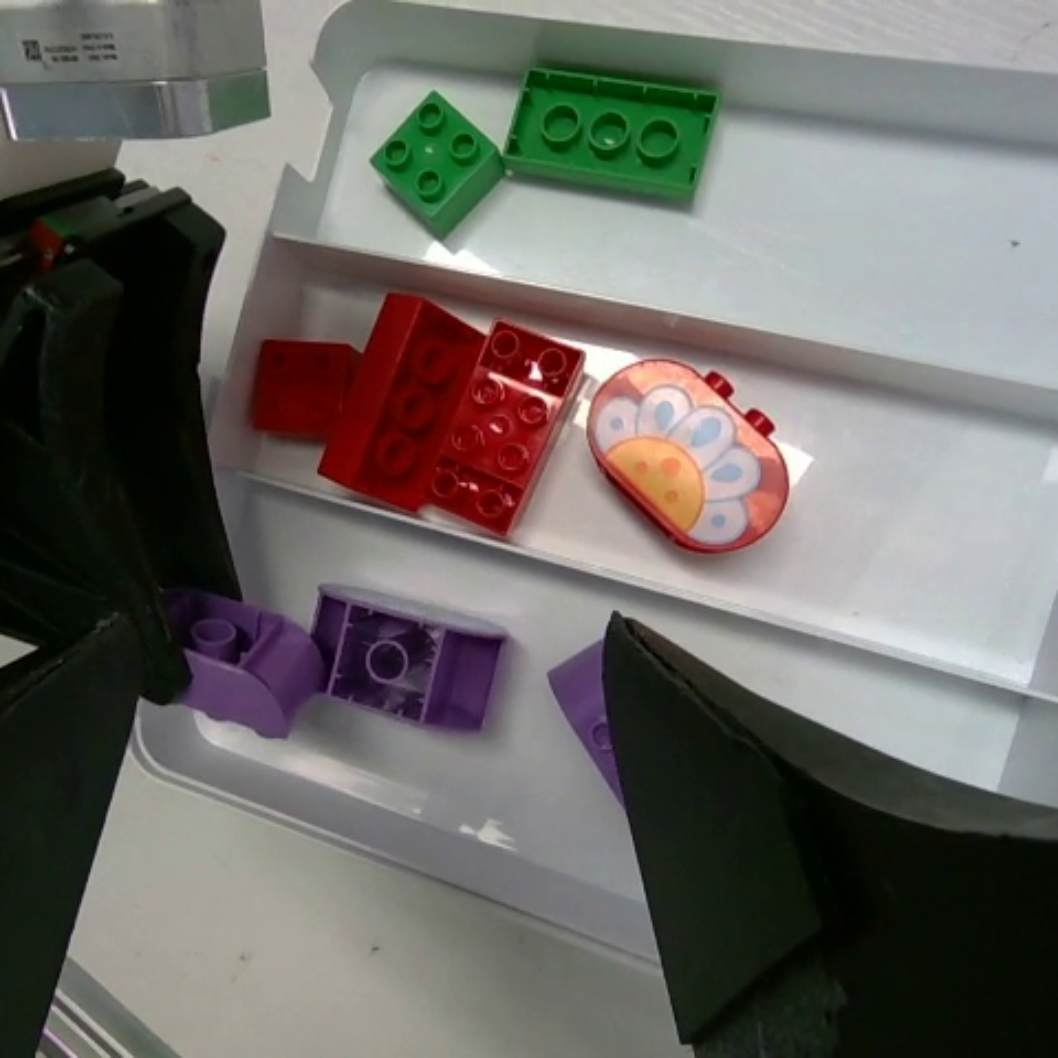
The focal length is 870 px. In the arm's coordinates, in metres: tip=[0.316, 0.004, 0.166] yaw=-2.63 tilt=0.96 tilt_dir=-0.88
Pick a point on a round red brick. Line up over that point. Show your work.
Round red brick: pixel (686, 457)
Going straight down, the gripper lands at: (497, 614)
Error right in the picture ≈ 0.060 m
Error up in the picture ≈ 0.047 m
Picture right, in the arm's axes = (cos(yaw), sin(yaw)) = (cos(-2.63), sin(-2.63)) = (-0.872, -0.490)
Picture up, in the arm's axes = (-sin(yaw), cos(yaw)) = (0.490, -0.872)
Move = error right * picture right + error up * picture up = 0.060 * (-0.872, -0.490) + 0.047 * (0.490, -0.872) = (-0.029, -0.070) m
Target = tip + move = (0.316, 0.004) + (-0.029, -0.070) = (0.287, -0.066) m
Length of the move = sqrt((-0.029)^2 + (-0.070)^2) = 0.076 m
Lined up before the move (within 0.02 m)? 0.076 >= 0.02, so no
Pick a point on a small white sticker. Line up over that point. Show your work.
Small white sticker: pixel (106, 42)
Going straight down, the gripper lands at: (497, 614)
Error right in the picture ≈ -0.044 m
Error up in the picture ≈ 0.103 m
Picture right, in the arm's axes = (cos(yaw), sin(yaw)) = (cos(-2.63), sin(-2.63)) = (-0.872, -0.490)
Picture up, in the arm's axes = (-sin(yaw), cos(yaw)) = (0.490, -0.872)
Move = error right * picture right + error up * picture up = -0.044 * (-0.872, -0.490) + 0.103 * (0.490, -0.872) = (0.089, -0.068) m
Target = tip + move = (0.316, 0.004) + (0.089, -0.068) = (0.405, -0.064) m
Length of the move = sqrt(0.089^2 + (-0.068)^2) = 0.112 m
Lined up before the move (within 0.02 m)? 0.112 >= 0.02, so no
